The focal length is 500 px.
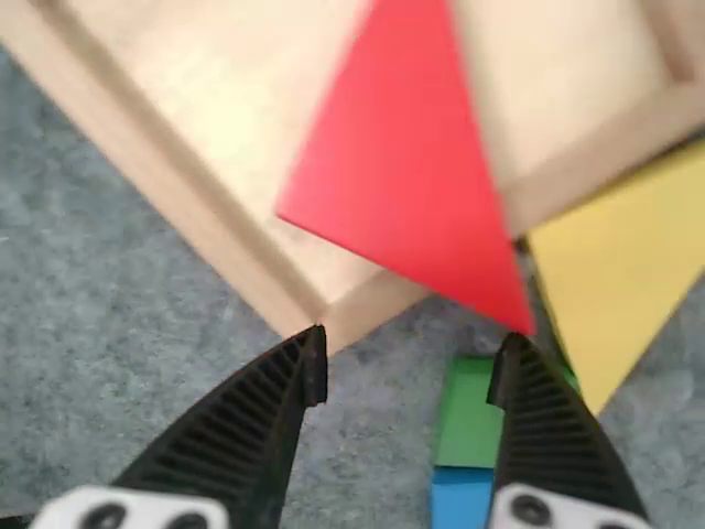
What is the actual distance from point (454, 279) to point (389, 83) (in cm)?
4.7

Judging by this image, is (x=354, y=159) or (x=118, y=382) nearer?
(x=354, y=159)

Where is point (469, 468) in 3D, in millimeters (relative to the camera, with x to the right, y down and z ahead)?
(35, 66, 161)

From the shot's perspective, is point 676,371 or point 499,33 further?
point 676,371

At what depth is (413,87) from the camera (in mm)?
103

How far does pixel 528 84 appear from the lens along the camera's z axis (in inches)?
4.52

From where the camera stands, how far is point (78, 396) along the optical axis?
0.505 feet

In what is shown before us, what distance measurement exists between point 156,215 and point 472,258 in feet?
0.267

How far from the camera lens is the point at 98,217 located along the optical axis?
0.130 meters

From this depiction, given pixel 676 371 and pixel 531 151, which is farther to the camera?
pixel 676 371

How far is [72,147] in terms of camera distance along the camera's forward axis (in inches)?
4.83

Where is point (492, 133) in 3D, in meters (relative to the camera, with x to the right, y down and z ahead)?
(0.031, -0.031, 0.119)

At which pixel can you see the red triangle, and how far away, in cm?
(408,187), 11.0 cm

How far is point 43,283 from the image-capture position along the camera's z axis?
0.138m

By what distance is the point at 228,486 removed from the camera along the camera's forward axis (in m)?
0.079

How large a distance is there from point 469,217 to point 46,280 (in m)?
0.115

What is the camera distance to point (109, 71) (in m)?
0.110

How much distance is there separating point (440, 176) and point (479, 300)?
32 millimetres
